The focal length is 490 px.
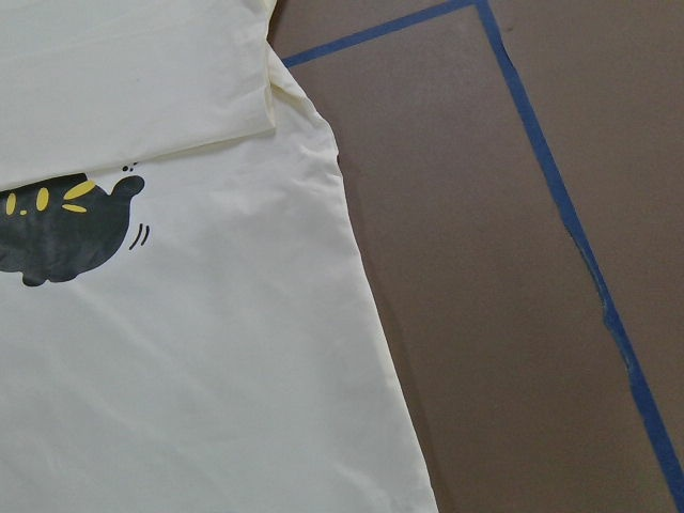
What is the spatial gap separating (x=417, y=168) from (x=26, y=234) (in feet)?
1.017

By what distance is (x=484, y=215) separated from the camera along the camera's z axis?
1.066 ft

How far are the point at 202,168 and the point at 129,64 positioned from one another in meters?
0.129

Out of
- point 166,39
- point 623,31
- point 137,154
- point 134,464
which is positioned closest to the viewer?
point 134,464

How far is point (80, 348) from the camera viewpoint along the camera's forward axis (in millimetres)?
352

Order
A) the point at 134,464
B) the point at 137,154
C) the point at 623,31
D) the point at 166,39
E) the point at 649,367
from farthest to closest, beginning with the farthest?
the point at 166,39
the point at 137,154
the point at 623,31
the point at 134,464
the point at 649,367

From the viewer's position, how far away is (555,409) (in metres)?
0.284

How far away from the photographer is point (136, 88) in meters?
0.410

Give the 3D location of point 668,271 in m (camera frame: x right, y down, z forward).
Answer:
(0.193, 0.010, 0.293)

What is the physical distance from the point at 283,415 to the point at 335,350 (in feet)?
0.170

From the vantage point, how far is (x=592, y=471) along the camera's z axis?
0.271 meters

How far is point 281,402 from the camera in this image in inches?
12.38

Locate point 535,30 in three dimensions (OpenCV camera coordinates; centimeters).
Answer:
(13.9, -16.2, 35.7)

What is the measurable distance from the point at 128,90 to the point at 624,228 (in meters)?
0.388

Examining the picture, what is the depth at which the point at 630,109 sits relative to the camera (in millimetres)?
326

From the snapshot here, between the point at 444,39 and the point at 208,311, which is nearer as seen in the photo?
the point at 208,311

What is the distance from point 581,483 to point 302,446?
0.160 metres

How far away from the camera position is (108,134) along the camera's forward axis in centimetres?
40.0

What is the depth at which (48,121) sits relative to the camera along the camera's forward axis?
41.9 cm

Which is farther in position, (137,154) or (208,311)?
(137,154)

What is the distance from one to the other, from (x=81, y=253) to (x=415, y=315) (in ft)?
0.835

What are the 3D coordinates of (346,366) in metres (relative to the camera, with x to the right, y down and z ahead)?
(0.002, 0.070, 0.311)

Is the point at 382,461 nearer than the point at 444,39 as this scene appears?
Yes
